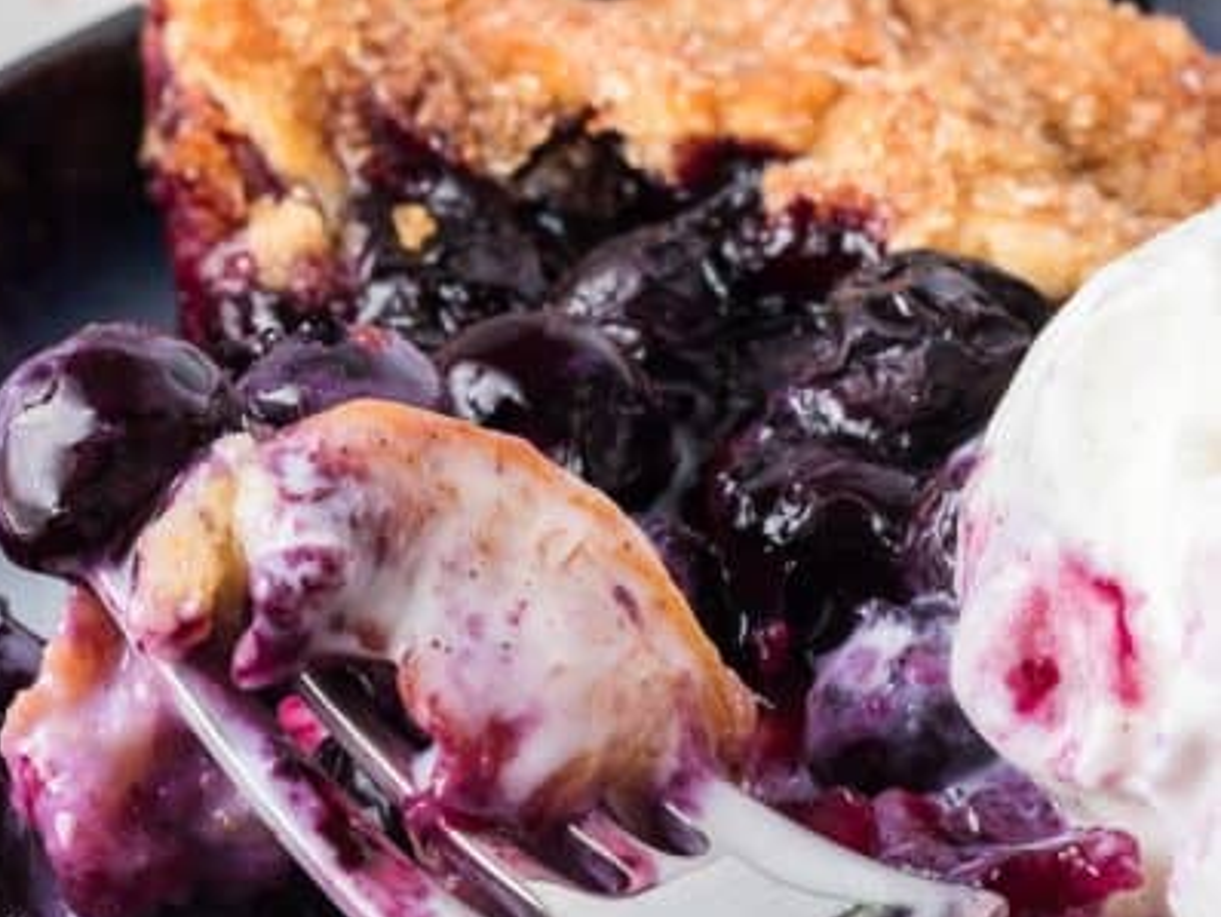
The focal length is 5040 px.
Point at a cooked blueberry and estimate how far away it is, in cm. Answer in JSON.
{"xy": [716, 289], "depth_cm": 29.7}
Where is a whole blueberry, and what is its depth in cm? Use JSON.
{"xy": [909, 357], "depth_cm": 27.7}
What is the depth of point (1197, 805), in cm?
24.9
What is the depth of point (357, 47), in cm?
31.3
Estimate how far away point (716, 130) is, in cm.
30.7
